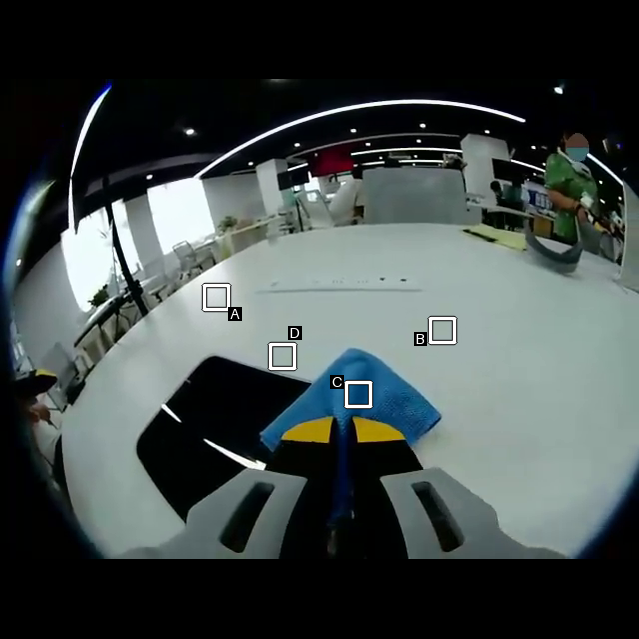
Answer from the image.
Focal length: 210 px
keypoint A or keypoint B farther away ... keypoint A
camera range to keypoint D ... 21.3 cm
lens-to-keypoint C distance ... 12.2 cm
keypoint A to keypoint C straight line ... 40.7 cm
